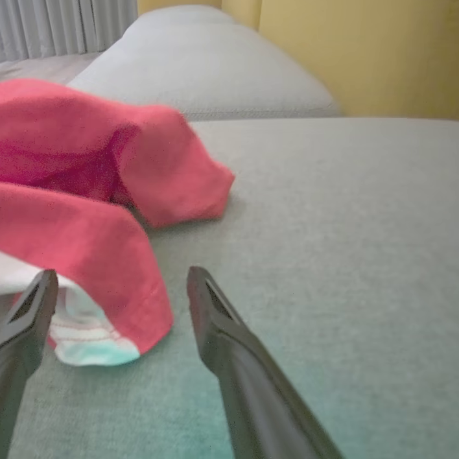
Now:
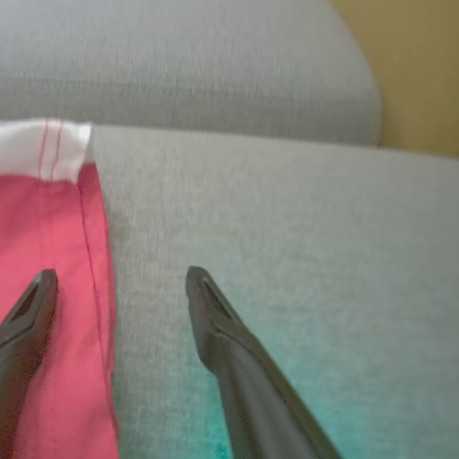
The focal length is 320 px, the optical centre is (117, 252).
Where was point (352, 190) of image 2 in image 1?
[304, 121]
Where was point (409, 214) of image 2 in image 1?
[330, 124]
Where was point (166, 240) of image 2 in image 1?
[228, 133]
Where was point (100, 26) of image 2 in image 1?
[153, 87]
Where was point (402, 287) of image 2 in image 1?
[325, 137]
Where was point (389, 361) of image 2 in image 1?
[320, 148]
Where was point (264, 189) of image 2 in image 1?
[265, 123]
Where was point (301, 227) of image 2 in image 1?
[283, 129]
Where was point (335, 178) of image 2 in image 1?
[296, 119]
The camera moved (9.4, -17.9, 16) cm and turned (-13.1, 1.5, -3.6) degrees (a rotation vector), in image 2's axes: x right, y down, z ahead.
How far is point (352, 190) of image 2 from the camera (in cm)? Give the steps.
In image 1: (304, 121)
Lens distortion: small
Without the rotation = (304, 121) rotated by (13.1, -1.5, 3.6) degrees = (327, 42)
Shift in y = 42 - 190 = -148 px
Pixels from centre = 42 - 252 = -210 px
Depth = (focal length * move down - pixels from centre * move ahead) / shift = (320 * (-17.9) - (-210) * 16) / (-148) = (-5728 - (-3360)) / (-148) = -2368 / (-148) = 16.0 cm
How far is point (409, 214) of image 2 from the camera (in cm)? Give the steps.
In image 1: (330, 124)
Lens distortion: too large to triangulate
Estimated depth ~ 14.4 cm
